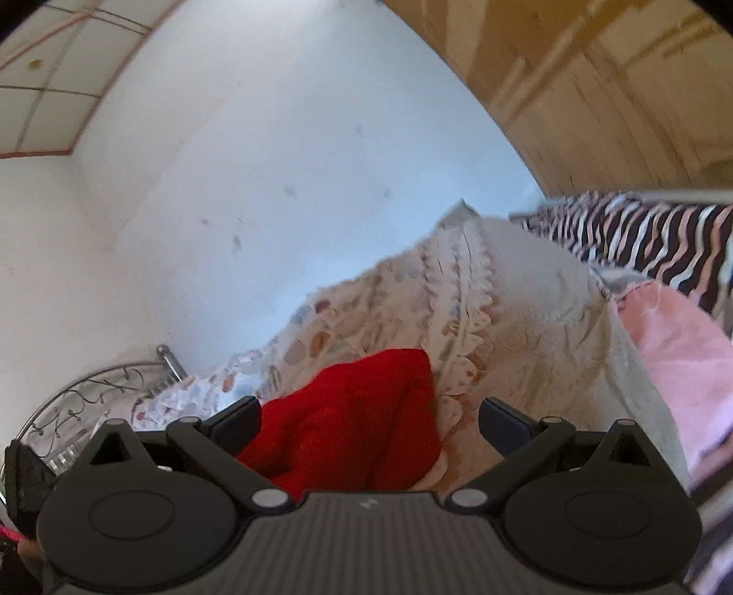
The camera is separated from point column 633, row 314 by 20.2 cm.
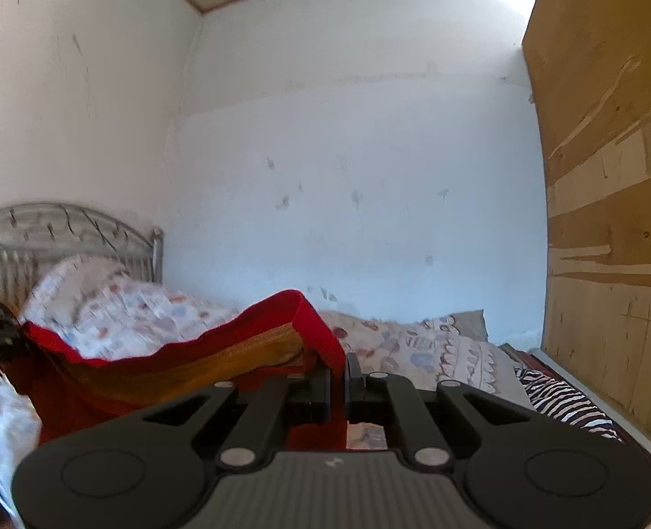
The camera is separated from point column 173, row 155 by 208.1 cm.
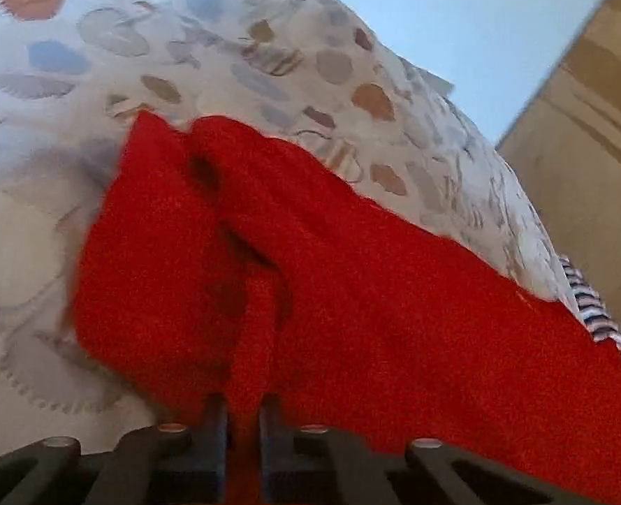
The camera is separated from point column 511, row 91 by 165.2 cm.
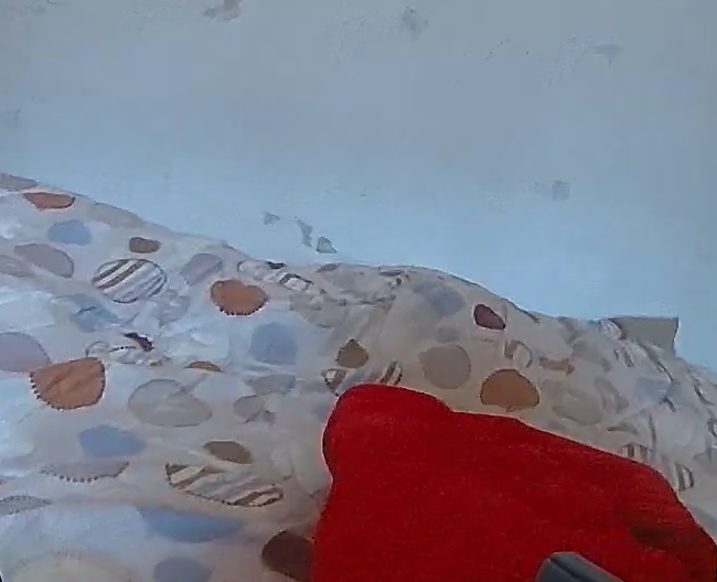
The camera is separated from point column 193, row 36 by 176.0 cm.
